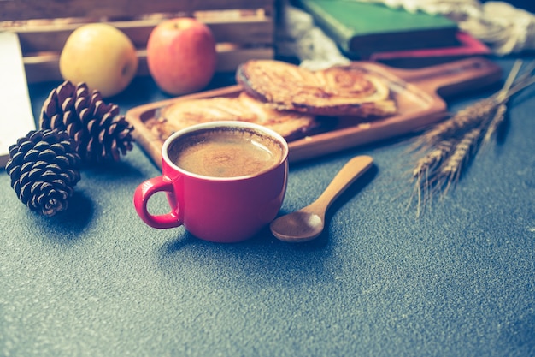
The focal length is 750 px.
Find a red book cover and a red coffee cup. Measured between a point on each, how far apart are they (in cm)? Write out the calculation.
Red book cover: at (432, 54), depth ~ 71.5 cm
Red coffee cup: at (219, 180), depth ~ 43.6 cm
Gap across the image ~ 22.0 cm
Depth gap = 71.5 - 43.6 = 27.9 cm
Straight-line distance = sqrt(gap across the image**2 + depth gap**2) = sqrt(22.0**2 + 27.9**2) = 35.5 cm
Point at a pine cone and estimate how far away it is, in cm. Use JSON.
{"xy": [87, 121], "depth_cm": 52.5}
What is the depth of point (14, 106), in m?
0.56
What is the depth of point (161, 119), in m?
0.56
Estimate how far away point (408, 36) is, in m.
0.71
